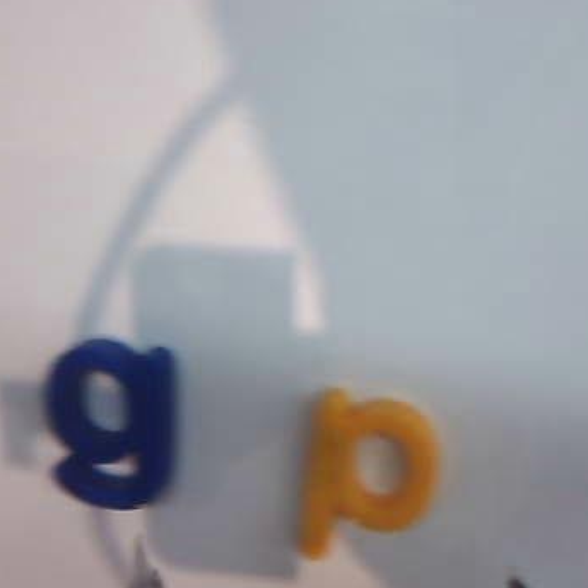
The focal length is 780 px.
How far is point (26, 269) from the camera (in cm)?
14.2
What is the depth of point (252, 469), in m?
0.14
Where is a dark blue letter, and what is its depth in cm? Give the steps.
Location: (144, 376)
Edges: (52, 423), (173, 423)
Span in the image = 173 − 52 = 121 px
Real span ≈ 2.3 cm
Depth = focal length × real span / span in the image = 780 × 2.3 / 121 = 14.8 cm
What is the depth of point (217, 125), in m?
0.13
